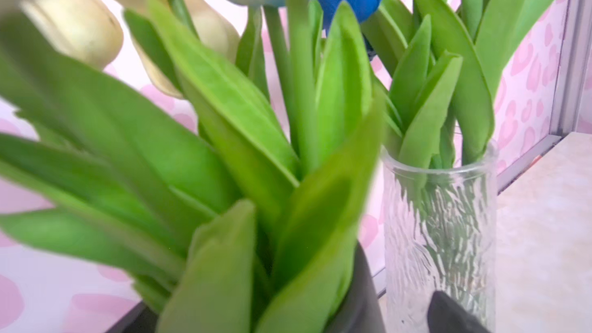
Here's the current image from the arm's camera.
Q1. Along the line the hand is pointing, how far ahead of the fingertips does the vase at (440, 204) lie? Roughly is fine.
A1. 7 cm.

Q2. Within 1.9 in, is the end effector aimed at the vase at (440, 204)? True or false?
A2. False.

